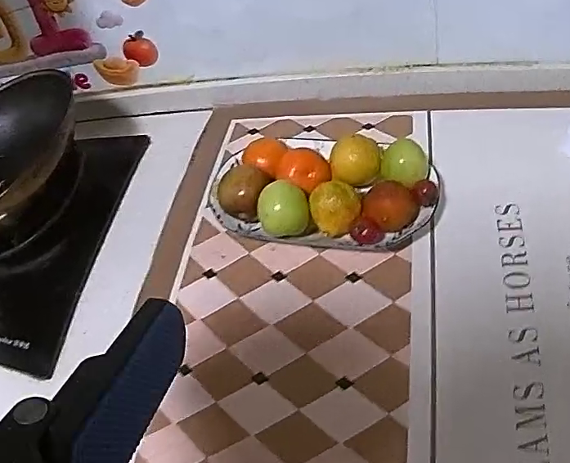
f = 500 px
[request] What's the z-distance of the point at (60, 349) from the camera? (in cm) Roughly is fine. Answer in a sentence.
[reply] In this image, the depth of the point at (60, 349) is roughly 57 centimetres.
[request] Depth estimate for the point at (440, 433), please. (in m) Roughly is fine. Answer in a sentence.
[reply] From the viewpoint of this photo, the point at (440, 433) is 0.42 metres away.
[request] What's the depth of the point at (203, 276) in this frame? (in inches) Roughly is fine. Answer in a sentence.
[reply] The point at (203, 276) sits 23 inches from the camera.
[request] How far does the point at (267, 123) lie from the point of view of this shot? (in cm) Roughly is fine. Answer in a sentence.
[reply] The point at (267, 123) appears at a camera distance of 73 centimetres.
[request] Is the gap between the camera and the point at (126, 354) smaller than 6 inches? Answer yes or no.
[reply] yes
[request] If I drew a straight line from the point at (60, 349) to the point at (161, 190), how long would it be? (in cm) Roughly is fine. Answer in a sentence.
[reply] Taking depth into account, the point at (60, 349) and the point at (161, 190) are 26 centimetres apart.
